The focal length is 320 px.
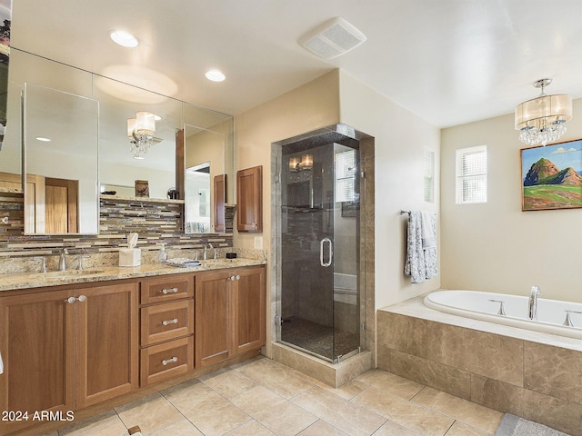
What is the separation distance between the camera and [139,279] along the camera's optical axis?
226 cm

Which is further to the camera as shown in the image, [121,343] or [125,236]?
[125,236]

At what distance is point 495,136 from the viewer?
11.8 feet

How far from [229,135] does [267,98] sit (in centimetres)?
68

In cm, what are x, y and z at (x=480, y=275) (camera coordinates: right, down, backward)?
(223, 68, -372)

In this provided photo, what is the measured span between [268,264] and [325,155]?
1.18 meters

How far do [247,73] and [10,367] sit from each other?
2488mm

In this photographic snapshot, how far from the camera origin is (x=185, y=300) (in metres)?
2.52

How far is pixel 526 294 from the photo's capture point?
133 inches

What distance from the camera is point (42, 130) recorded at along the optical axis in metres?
2.36

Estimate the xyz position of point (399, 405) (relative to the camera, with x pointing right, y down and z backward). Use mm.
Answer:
(779, 1345, -2268)

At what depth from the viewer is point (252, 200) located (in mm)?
3268

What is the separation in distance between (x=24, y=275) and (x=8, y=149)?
90 cm

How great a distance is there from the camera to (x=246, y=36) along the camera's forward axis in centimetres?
210

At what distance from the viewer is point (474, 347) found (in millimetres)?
2332

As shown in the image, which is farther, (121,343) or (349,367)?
(349,367)

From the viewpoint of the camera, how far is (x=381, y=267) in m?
2.97

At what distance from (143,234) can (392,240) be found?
2378 mm

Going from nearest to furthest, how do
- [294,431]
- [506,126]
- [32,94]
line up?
[294,431], [32,94], [506,126]

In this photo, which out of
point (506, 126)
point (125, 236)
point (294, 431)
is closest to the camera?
point (294, 431)

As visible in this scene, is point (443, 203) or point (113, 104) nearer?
point (113, 104)

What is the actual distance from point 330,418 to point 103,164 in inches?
103

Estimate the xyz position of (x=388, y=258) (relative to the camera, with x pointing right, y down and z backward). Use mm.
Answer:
(947, 392, -3066)
